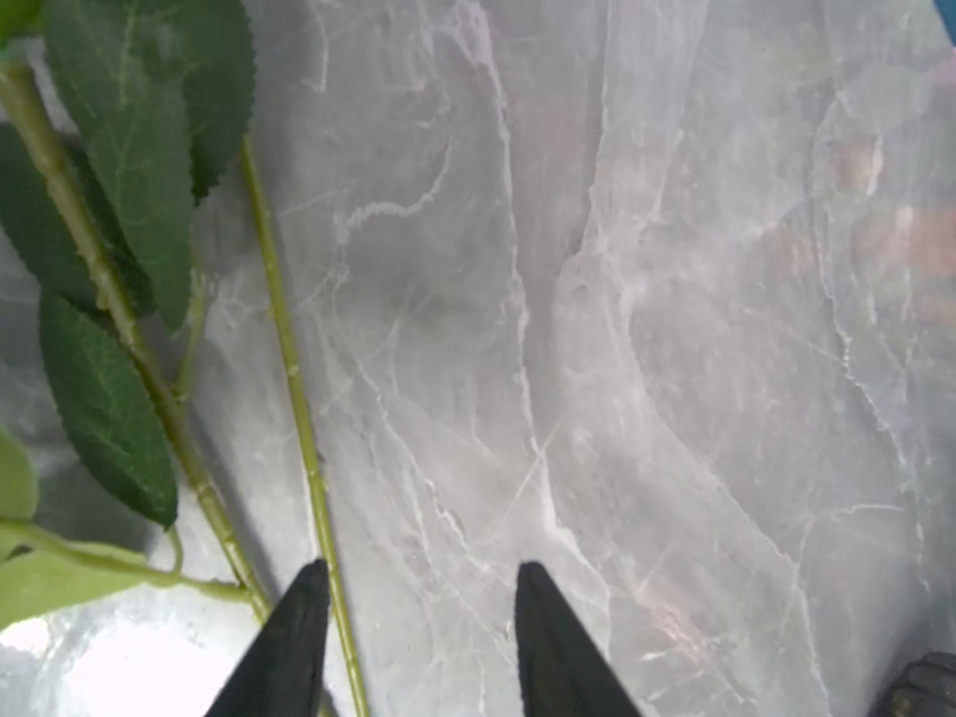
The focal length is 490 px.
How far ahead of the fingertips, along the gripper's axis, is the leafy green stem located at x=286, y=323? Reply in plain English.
Only counting the approach direction, the leafy green stem located at x=286, y=323 is forward of the fingertip plane by 5.0 centimeters.
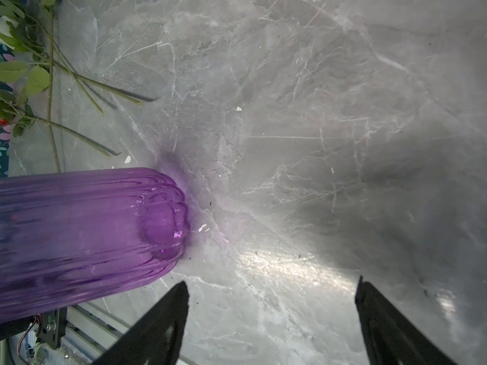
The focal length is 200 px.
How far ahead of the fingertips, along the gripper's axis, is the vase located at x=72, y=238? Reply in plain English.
Only counting the approach direction, the vase located at x=72, y=238 is forward of the fingertip plane by 4.6 centimeters.
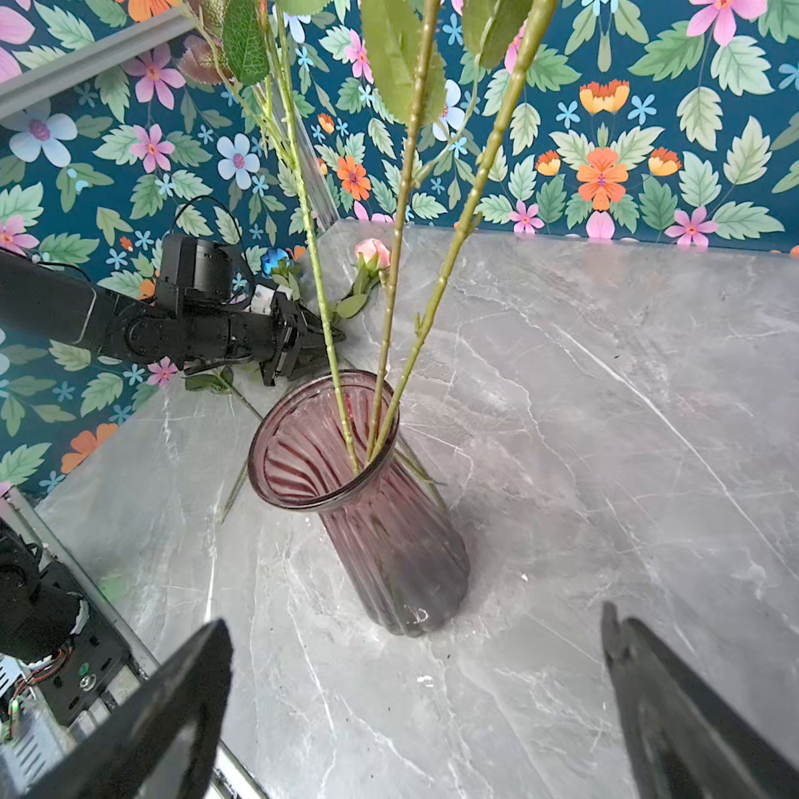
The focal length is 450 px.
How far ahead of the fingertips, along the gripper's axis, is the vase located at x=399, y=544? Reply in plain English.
Only counting the approach direction, the vase located at x=399, y=544 is forward of the fingertip plane by 17.2 centimeters.
